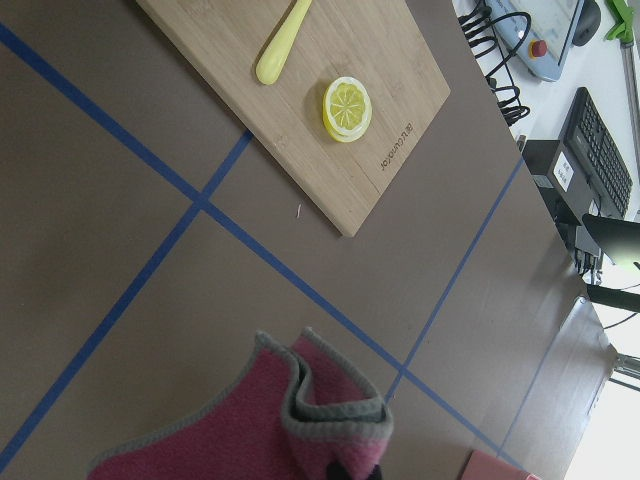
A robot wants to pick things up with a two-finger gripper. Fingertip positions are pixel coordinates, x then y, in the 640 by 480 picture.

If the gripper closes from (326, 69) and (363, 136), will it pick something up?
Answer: Yes

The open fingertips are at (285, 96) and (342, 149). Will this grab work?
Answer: No

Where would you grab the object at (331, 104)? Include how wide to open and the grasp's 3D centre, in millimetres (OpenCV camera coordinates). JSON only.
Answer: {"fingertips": [[337, 67], [341, 151]], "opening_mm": 84, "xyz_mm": [20, -136, 480]}

